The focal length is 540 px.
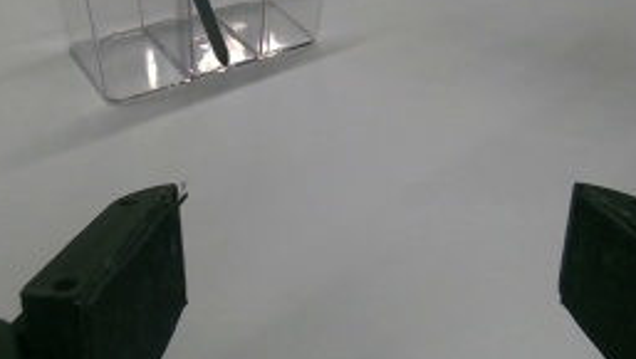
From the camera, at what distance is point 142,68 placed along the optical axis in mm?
253

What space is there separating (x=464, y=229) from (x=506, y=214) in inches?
0.93

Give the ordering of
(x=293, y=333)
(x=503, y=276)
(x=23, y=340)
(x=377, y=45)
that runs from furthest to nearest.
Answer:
1. (x=377, y=45)
2. (x=503, y=276)
3. (x=293, y=333)
4. (x=23, y=340)

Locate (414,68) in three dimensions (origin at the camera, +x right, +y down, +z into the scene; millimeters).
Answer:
(56, -65, 313)

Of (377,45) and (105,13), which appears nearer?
(105,13)

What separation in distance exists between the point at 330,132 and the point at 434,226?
0.231 ft

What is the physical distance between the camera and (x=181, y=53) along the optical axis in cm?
26.0

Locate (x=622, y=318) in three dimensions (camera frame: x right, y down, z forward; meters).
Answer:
(0.047, 0.021, 0.082)

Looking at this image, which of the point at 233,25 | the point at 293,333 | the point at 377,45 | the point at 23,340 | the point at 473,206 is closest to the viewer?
the point at 23,340

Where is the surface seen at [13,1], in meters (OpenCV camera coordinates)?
(-0.176, -0.103, 0.311)

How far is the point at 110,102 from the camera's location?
259 millimetres

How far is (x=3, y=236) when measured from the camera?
0.20m

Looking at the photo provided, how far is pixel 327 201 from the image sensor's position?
0.23 metres

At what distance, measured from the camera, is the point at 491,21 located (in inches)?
14.37

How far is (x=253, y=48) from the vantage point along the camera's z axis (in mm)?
289

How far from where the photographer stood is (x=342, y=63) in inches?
12.13

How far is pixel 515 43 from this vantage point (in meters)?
0.35

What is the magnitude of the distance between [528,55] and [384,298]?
214 millimetres

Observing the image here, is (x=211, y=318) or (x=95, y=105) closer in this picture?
(x=211, y=318)

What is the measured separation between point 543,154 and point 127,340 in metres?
0.25

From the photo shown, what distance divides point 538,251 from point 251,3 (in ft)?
0.58

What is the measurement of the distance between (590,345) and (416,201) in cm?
8.7

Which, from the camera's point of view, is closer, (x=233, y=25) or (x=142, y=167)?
(x=142, y=167)
